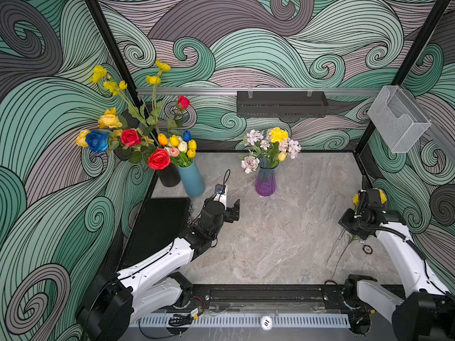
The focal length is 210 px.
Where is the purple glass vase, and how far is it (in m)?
(264, 187), 0.991 m
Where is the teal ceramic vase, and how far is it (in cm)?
(193, 181), 95.1 cm
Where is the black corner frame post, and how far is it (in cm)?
(362, 142), 121.4 cm
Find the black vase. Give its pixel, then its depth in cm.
(172, 177), 104.4 cm
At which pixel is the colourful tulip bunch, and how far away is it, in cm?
(181, 149), 77.2 cm
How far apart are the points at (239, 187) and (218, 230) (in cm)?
42.3
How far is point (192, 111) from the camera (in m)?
1.082
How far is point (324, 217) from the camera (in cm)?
96.0
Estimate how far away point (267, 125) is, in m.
1.148
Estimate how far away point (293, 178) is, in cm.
111.6
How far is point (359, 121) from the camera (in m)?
1.129
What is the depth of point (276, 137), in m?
0.781
